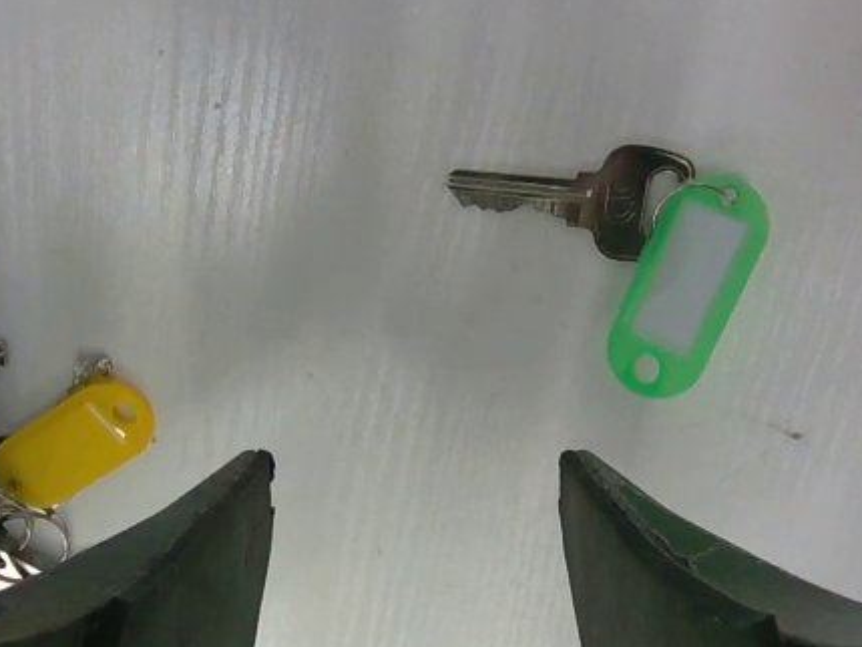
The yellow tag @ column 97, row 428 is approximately 2.1 cm in width.
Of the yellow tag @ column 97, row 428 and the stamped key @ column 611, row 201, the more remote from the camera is the yellow tag.
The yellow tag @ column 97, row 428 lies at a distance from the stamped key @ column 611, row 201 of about 13.7 cm.
